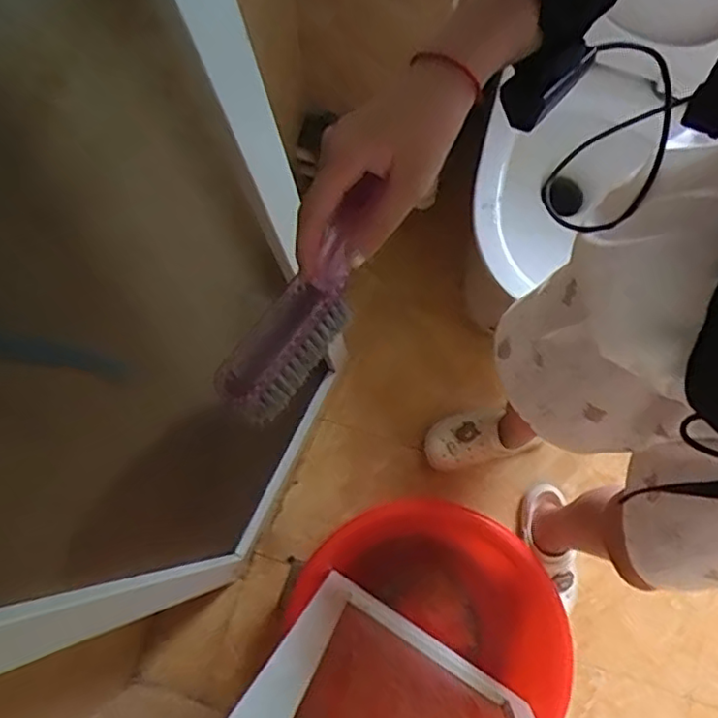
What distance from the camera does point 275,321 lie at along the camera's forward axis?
1.263 ft

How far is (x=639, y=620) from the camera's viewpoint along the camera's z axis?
1.183 meters

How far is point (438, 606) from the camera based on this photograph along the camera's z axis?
1.171m

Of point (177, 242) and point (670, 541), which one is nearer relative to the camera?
point (670, 541)

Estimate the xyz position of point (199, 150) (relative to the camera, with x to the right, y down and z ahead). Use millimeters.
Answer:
(-178, -232, 684)

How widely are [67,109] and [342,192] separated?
22.2 centimetres

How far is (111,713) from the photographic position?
39.65 inches

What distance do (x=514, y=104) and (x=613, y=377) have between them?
0.939ft

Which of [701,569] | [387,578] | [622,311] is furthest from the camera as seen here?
[387,578]

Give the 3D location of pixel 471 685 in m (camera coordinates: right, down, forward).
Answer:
(0.193, 0.560, 1.056)

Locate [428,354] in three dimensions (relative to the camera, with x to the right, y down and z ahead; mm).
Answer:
(147, -10, 1295)

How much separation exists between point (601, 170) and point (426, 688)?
950mm

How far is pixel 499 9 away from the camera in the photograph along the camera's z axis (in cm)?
35.4

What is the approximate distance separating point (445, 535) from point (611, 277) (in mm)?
791

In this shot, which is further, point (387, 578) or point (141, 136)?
point (387, 578)

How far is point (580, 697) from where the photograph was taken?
116.5 cm

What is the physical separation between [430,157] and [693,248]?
0.664 ft

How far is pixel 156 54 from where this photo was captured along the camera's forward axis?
18.55 inches

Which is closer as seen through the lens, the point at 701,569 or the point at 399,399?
the point at 701,569

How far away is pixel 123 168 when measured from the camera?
1.948 feet

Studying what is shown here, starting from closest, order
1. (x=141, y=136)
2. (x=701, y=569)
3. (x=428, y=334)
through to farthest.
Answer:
1. (x=141, y=136)
2. (x=701, y=569)
3. (x=428, y=334)

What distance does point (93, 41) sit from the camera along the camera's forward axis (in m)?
0.358

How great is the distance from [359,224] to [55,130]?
266 mm
